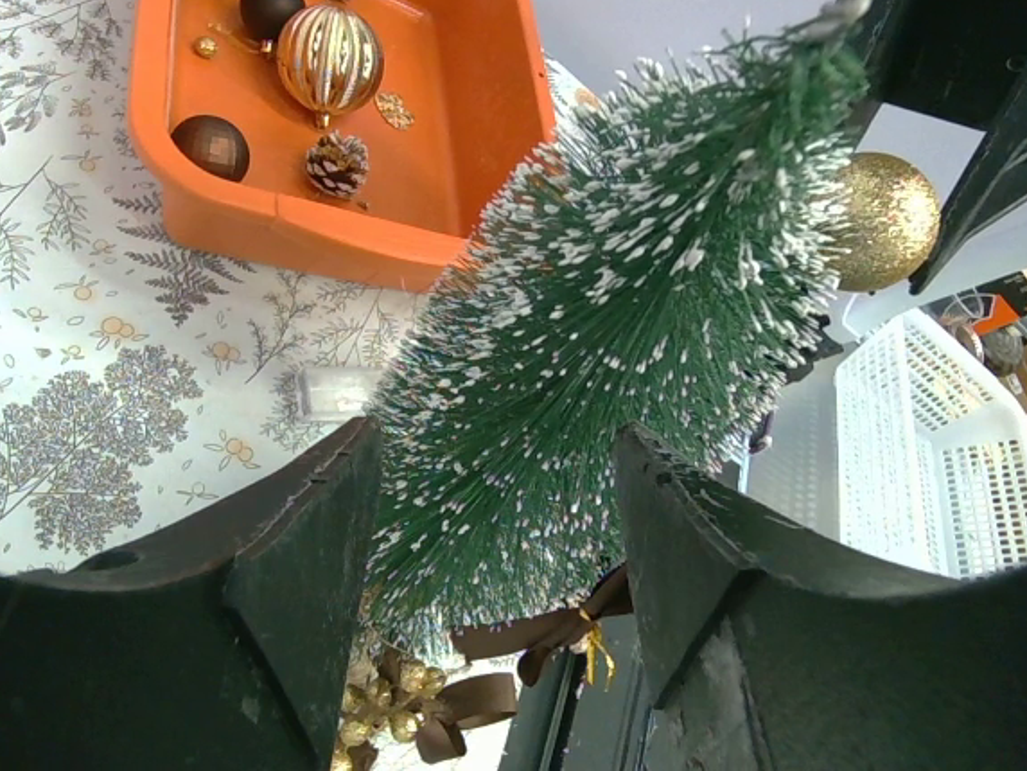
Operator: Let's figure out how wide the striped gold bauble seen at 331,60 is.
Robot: Somewhere near 0.073m.
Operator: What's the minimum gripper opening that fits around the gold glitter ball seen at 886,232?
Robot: It measures about 0.026m.
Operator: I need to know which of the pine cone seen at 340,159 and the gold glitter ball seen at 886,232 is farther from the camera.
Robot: The pine cone is further.
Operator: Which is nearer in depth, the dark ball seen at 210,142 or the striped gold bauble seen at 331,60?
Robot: The dark ball sits closer.
